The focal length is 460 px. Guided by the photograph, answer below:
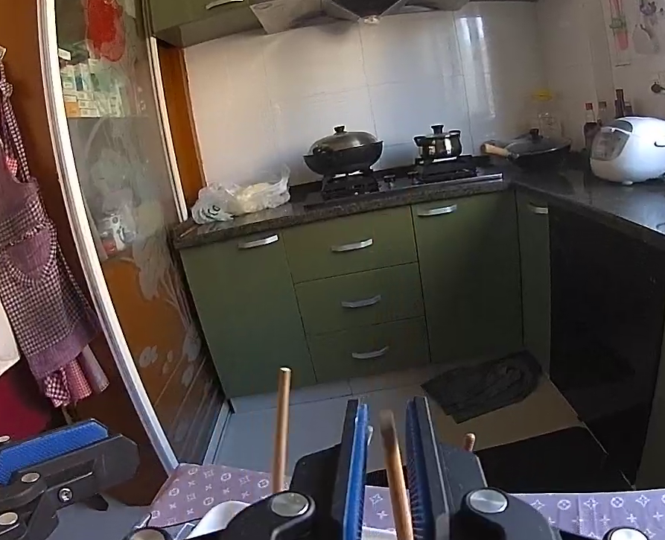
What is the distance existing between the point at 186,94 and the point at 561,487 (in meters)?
2.17

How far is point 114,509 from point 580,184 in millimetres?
1993

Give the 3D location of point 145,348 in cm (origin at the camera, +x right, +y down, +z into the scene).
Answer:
(-58.5, 23.4, 132.9)

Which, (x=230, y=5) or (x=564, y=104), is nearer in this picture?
(x=230, y=5)

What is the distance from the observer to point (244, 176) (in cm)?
210.3

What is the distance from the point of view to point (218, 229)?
1642 millimetres

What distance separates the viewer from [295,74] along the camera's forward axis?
6.512 feet

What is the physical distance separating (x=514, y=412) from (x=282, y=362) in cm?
92.4

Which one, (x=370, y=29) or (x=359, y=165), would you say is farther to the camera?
(x=370, y=29)

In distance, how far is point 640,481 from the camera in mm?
905

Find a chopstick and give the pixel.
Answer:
[402,529]

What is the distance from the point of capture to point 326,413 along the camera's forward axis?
69.83 inches

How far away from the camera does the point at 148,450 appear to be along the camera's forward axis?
1.28 meters

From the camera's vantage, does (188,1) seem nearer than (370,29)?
Yes

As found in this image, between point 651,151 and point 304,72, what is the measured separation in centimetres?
148.9

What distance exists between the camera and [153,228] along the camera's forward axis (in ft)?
5.08

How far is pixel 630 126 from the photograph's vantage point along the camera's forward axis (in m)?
1.16

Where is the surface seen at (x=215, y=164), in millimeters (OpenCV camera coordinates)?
(-558, -499, 2094)
